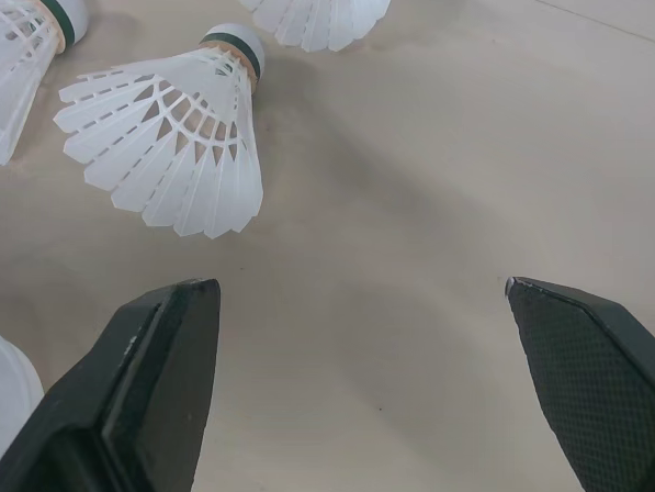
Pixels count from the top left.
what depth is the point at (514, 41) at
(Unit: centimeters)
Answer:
18.5 centimeters, roughly.
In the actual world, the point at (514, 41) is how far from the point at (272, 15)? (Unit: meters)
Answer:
Estimated: 0.105 meters.
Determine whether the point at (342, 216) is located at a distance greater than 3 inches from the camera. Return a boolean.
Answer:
true
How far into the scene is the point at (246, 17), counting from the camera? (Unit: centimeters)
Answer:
Roughly 18.5 centimeters.
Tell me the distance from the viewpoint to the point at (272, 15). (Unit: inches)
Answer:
Somewhere near 7.3 inches.
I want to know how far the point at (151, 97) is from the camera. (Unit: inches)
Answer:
Somewhere near 6.5 inches.
